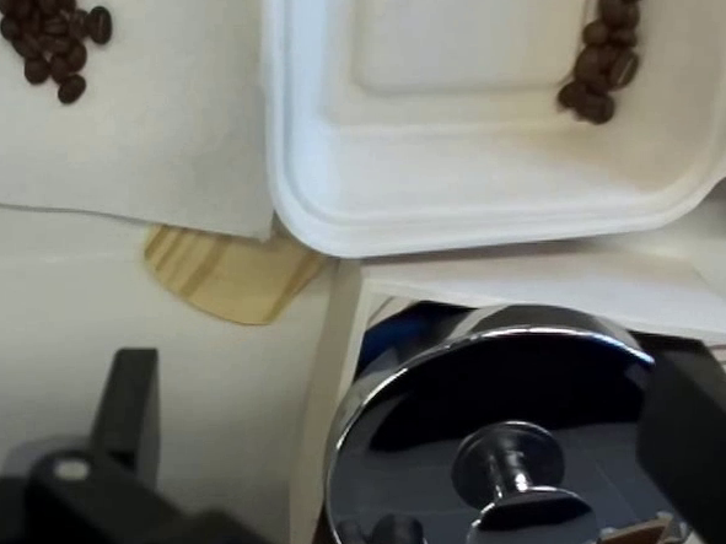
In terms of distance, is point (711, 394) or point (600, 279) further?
point (600, 279)

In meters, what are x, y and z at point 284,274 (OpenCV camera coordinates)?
(-0.031, 0.001, 0.346)

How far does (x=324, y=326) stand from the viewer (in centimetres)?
36.1

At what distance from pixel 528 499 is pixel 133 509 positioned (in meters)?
0.230

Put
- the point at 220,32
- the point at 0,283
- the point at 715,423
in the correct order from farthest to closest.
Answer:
the point at 0,283 > the point at 220,32 > the point at 715,423

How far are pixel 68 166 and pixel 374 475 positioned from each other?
0.513ft

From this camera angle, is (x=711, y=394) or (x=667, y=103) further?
(x=667, y=103)

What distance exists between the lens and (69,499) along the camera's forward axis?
4.11 inches

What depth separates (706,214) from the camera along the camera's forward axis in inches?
14.12

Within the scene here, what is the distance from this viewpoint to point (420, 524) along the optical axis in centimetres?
31.8

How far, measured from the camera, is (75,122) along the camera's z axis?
12.42 inches

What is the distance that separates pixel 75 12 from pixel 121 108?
0.118ft

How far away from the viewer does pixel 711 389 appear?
14.9cm

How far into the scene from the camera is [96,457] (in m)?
0.114

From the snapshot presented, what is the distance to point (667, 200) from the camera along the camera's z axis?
0.315 m

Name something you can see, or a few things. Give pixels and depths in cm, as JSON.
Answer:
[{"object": "white square box", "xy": [651, 296], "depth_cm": 32.8}]

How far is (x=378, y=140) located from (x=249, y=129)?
0.045m

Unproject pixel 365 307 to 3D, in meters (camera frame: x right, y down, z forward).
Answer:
(0.000, 0.012, 0.293)
